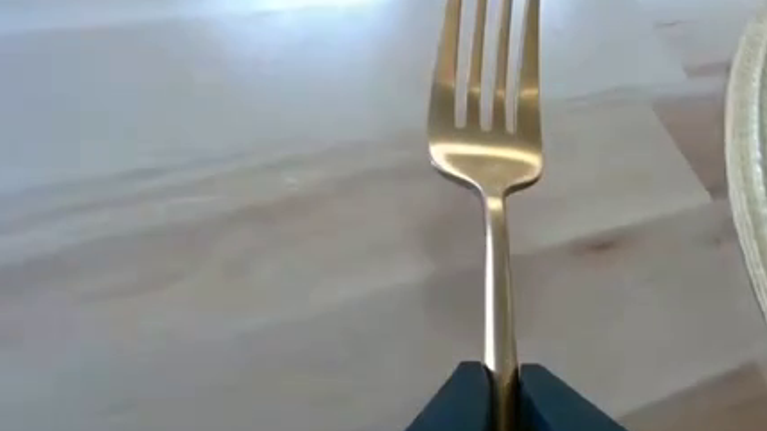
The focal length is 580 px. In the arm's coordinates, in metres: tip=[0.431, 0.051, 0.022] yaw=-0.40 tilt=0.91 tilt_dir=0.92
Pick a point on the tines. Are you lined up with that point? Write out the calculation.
Tines: pixel (478, 45)
Going straight down, the gripper lands at: (485, 418)
Error right in the picture ≈ -0.008 m
Error up in the picture ≈ 0.088 m
Picture right, in the arm's axes = (cos(yaw), sin(yaw)) = (cos(-0.40), sin(-0.40)) = (0.921, -0.389)
Picture up, in the arm's axes = (-sin(yaw), cos(yaw)) = (0.389, 0.921)
Move = error right * picture right + error up * picture up = -0.008 * (0.921, -0.389) + 0.088 * (0.389, 0.921) = (0.027, 0.084) m
Target = tip + move = (0.431, 0.051) + (0.027, 0.084) = (0.458, 0.135) m
Length of the move = sqrt(0.027^2 + 0.084^2) = 0.088 m
Lined up (within 0.02 m)? 0.088 >= 0.02, so no
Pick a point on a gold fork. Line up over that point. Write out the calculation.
Gold fork: pixel (490, 129)
Going straight down, the gripper lands at: (485, 418)
Error right in the picture ≈ -0.004 m
Error up in the picture ≈ 0.063 m
Picture right, in the arm's axes = (cos(yaw), sin(yaw)) = (cos(-0.40), sin(-0.40)) = (0.921, -0.389)
Picture up, in the arm's axes = (-sin(yaw), cos(yaw)) = (0.389, 0.921)
Move = error right * picture right + error up * picture up = -0.004 * (0.921, -0.389) + 0.063 * (0.389, 0.921) = (0.021, 0.060) m
Target = tip + move = (0.431, 0.051) + (0.021, 0.060) = (0.452, 0.111) m
Length of the move = sqrt(0.021^2 + 0.060^2) = 0.064 m
Lined up before moving (within 0.02 m)? 0.064 >= 0.02, so no
